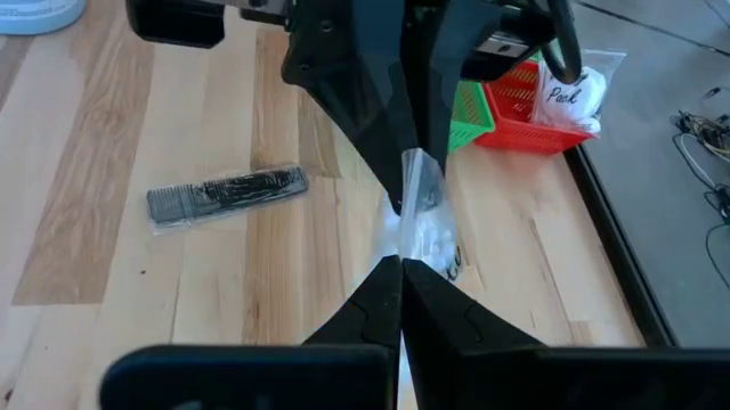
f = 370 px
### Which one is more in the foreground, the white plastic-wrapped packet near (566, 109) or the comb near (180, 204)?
the comb

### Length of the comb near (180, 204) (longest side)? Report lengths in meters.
0.127 meters

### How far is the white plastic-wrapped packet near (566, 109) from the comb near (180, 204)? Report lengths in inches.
16.9 inches

